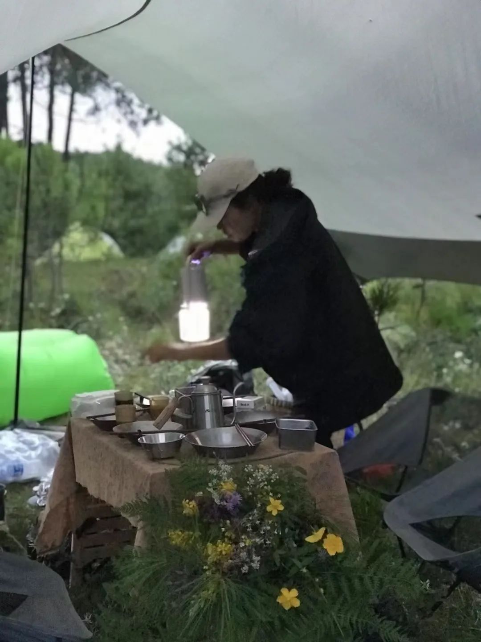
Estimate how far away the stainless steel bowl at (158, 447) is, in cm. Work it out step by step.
Endpoints: (137, 440), (184, 437)
Actual size ≈ 12.2 cm
Size in the image = √((184 − 137)² + (440 − 437)²) = 47 px
Focal length ≈ 670 px
Distance = focal length × actual size ÷ size in the image = 670 × 12.2 ÷ 47 = 173.9 cm
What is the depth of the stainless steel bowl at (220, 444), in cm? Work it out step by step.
Endpoints: (189, 444), (266, 434)
Actual size ≈ 20.9 cm
Size in the image = √((266 − 189)² + (444 − 434)²) = 78 px
Distance = focal length × actual size ÷ size in the image = 670 × 20.9 ÷ 78 = 179.5 cm
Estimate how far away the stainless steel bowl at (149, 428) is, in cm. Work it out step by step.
Endpoints: (117, 435), (180, 424)
Actual size ≈ 18.6 cm
Size in the image = √((180 − 117)² + (435 − 424)²) = 64 px
Distance = focal length × actual size ÷ size in the image = 670 × 18.6 ÷ 64 = 194.7 cm
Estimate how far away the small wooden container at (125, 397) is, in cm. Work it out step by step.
Endpoints: (114, 397), (133, 397)
Actual size ≈ 6.7 cm
Size in the image = 133 − 114 = 19 px
Distance = focal length × actual size ÷ size in the image = 670 × 6.7 ÷ 19 = 236.3 cm
